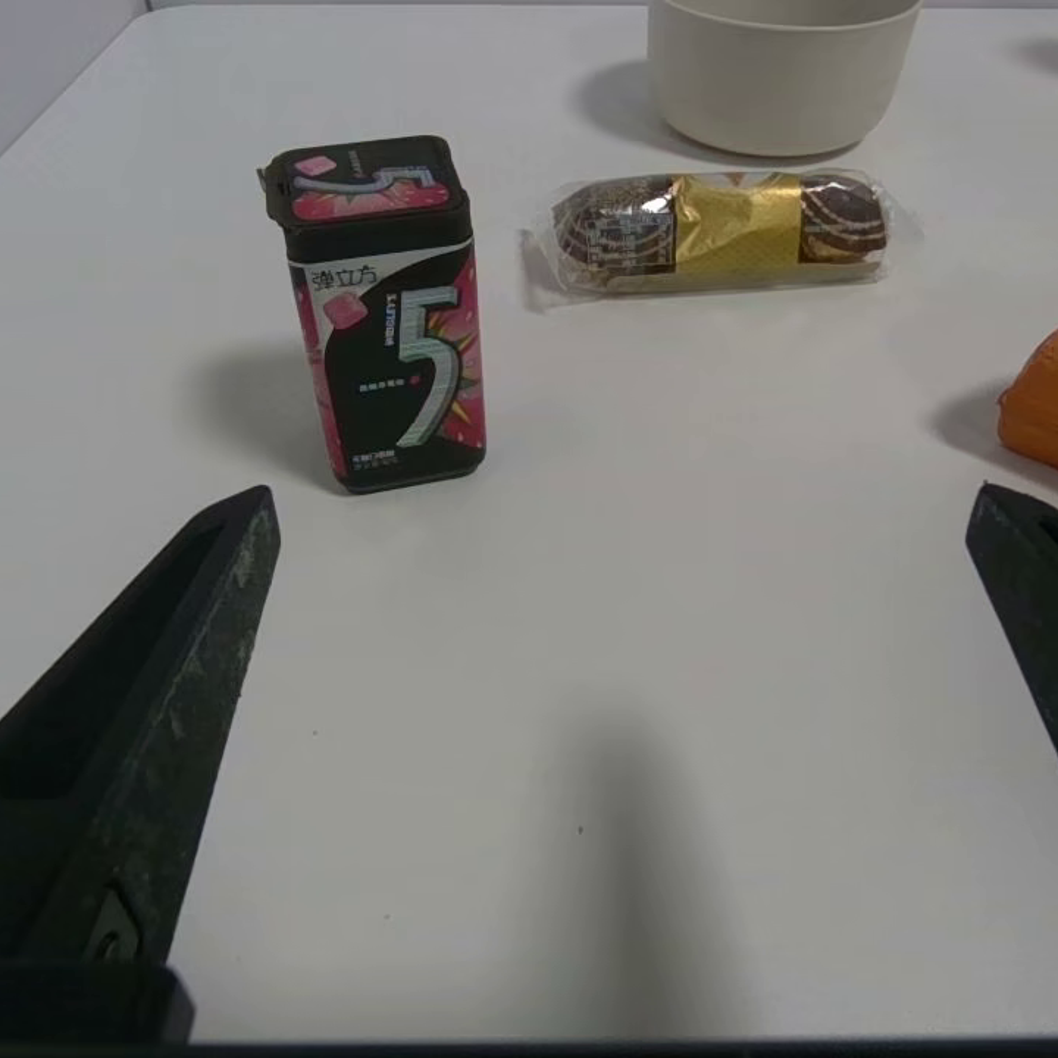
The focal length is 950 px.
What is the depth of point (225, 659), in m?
0.101
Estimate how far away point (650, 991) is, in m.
0.167
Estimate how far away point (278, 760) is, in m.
0.200
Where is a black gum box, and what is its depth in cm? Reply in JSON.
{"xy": [368, 200], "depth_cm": 20.6}
